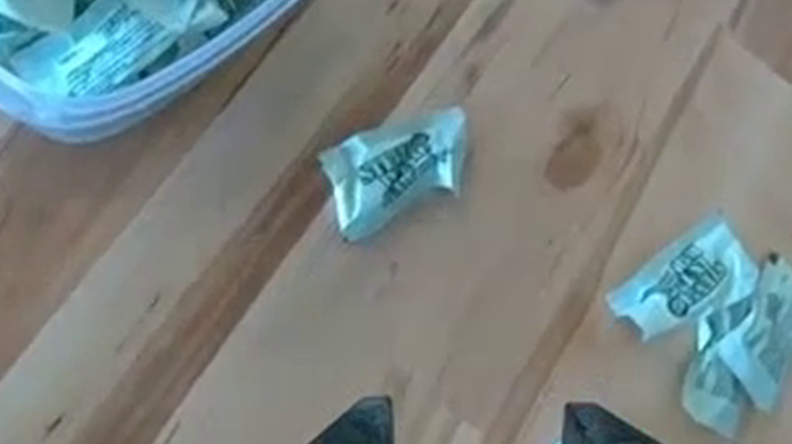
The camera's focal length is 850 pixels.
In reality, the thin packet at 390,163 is 1.1 inches wide.
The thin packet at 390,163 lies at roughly 11.3 inches from the camera.
